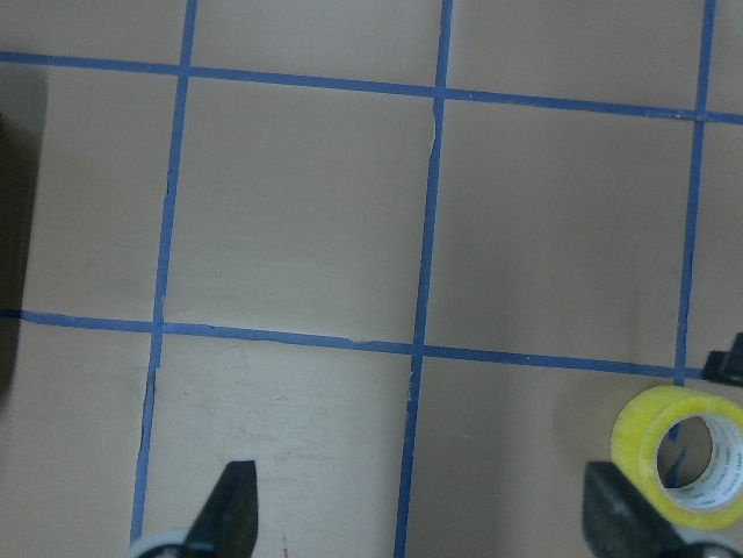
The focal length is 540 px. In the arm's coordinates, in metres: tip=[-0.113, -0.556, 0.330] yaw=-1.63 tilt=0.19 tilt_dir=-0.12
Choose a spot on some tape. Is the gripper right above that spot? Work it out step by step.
Tape: pixel (711, 502)
Where the gripper would land: (388, 371)
Gap right in the picture ≈ 0.271 m
Gap up in the picture ≈ -0.115 m
Picture right, in the arm's axes = (cos(yaw), sin(yaw)) = (cos(-1.63), sin(-1.63)) = (-0.059, -0.998)
Picture up, in the arm's axes = (-sin(yaw), cos(yaw)) = (0.998, -0.059)
Move = gap right × picture right + gap up × picture up = 0.271 × (-0.059, -0.998) + (-0.115) × (0.998, -0.059) = (-0.131, -0.264) m
Target = tip + move = (-0.113, -0.556) + (-0.131, -0.264) = (-0.244, -0.820) m
Distance to move = √((-0.131)² + (-0.264)²) = 0.295 m
Lined up (within 0.02 m)? 0.295 ≥ 0.02, so no
